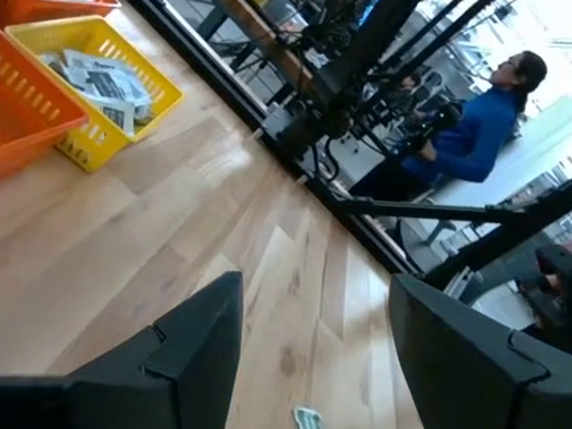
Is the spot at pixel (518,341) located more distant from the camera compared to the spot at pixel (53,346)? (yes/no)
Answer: no
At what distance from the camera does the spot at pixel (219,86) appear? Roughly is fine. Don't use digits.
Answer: seven hundred twenty-six millimetres
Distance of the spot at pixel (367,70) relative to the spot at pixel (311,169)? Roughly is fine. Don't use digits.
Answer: one hundred eighty-five millimetres
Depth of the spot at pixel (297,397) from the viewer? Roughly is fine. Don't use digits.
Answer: three hundred sixty-six millimetres
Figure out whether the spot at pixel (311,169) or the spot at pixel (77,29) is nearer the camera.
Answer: the spot at pixel (77,29)
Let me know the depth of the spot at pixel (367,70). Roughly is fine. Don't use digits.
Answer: six hundred sixty-nine millimetres
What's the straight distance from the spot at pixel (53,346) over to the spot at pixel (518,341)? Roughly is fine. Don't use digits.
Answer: two hundred forty-two millimetres
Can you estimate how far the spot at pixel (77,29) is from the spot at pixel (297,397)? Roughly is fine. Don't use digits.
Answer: three hundred eighty-three millimetres
